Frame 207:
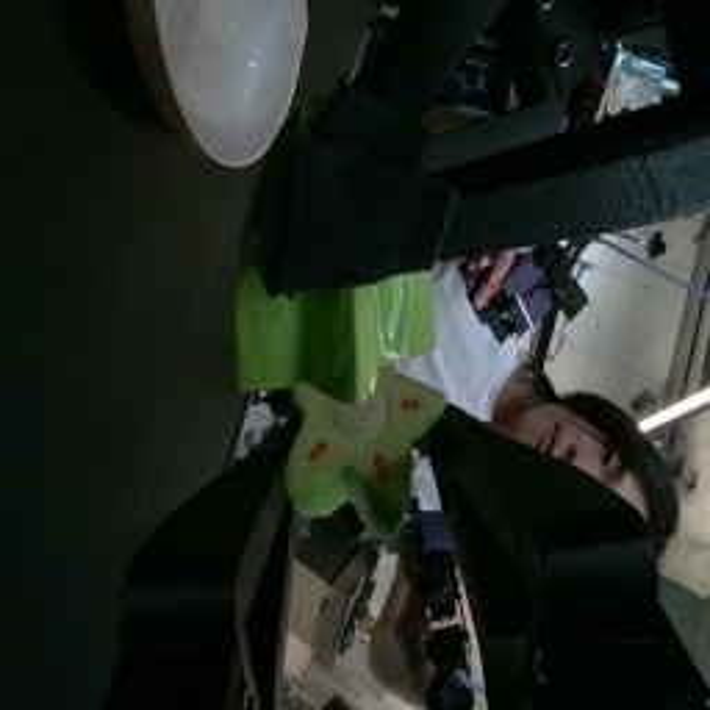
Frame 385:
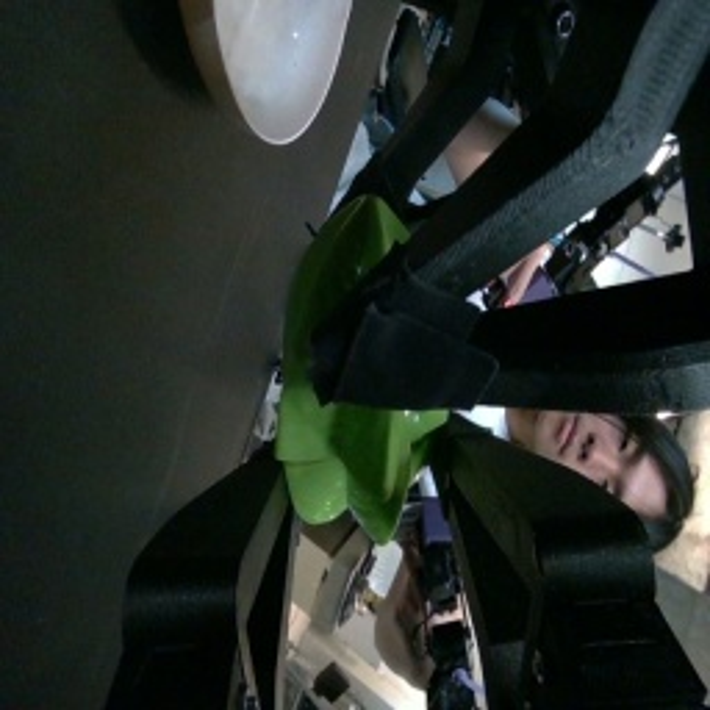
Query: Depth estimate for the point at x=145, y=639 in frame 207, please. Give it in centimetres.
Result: The depth is 6.9 cm.
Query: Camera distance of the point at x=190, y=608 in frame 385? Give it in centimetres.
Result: 6.9 cm.
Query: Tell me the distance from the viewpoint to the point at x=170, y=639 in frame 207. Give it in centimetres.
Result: Around 6.9 cm.
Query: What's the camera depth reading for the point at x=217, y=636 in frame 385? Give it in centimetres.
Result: About 7.0 cm.
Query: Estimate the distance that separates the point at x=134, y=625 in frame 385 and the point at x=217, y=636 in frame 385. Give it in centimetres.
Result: The distance is about 1.3 cm.
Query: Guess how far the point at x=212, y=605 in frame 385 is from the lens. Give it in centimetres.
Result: The camera is 7.0 cm from the point at x=212, y=605 in frame 385.
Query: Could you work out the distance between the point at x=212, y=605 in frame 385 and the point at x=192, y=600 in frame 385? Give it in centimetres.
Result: Around 0.3 cm, point to point.
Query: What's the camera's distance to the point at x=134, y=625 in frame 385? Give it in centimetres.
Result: Depth: 6.9 cm.
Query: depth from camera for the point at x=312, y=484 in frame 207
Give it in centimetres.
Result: Maybe 10.8 cm.
